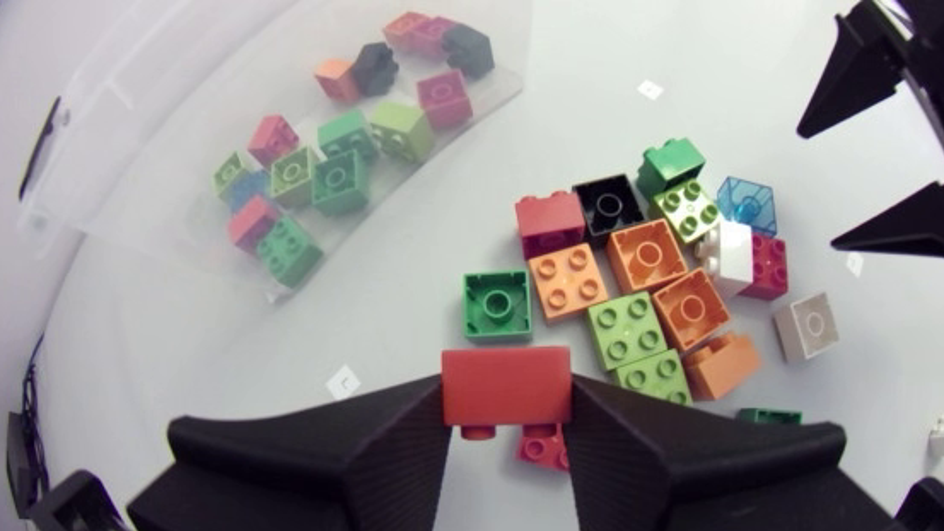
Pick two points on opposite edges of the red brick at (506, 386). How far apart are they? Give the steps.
Real size: about 2.0 cm
Edges: (505, 347), (507, 424)
Size in pixels = sqrt((507 - 505)^2 + (424 - 347)^2) = 77 px
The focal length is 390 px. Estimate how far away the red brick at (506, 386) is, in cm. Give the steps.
Depth = focal length * real size / size in pixels = 390 * 2.0 / 77 = 10.1 cm
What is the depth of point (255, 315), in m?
0.22
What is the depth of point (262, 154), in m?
0.13
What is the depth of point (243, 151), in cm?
12.2
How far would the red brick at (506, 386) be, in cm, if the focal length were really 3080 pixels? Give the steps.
Depth = focal length * real size / size in pixels = 3080 * 2.0 / 77 = 80.0 cm
